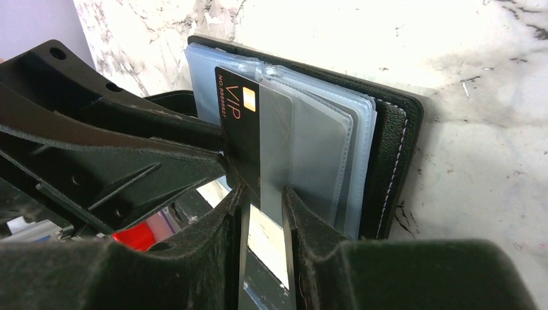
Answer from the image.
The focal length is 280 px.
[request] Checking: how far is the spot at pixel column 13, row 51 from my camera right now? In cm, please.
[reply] 49.1
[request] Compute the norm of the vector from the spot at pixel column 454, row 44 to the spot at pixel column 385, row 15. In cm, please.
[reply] 2.2
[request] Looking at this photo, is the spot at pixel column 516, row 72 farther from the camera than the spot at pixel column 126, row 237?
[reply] Nope
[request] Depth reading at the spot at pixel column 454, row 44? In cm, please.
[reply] 7.4
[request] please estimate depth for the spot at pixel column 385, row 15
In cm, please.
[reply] 8.5
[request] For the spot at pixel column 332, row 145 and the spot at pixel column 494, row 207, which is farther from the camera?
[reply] spot at pixel column 332, row 145
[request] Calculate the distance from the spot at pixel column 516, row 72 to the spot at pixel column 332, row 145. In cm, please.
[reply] 5.8
